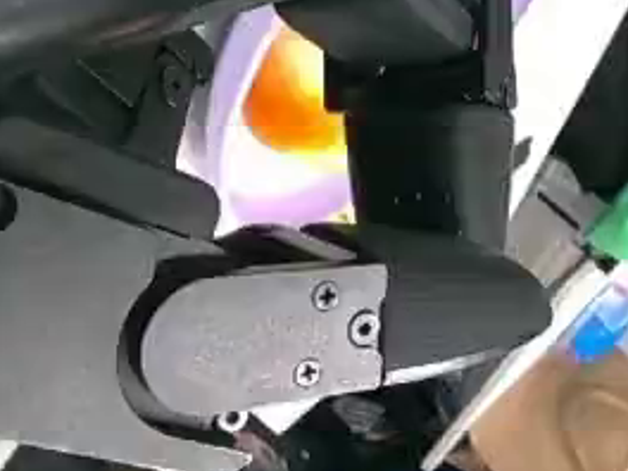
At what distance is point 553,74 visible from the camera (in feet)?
2.130

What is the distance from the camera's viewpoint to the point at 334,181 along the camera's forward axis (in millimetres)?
424

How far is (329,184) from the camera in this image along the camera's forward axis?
0.423 metres

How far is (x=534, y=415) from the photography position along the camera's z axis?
1.461m

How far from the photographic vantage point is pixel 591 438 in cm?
144.5

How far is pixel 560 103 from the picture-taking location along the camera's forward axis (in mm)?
712

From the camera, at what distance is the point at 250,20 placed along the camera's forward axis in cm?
28.4

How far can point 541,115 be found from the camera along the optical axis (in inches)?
27.27

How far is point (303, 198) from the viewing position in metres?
0.411
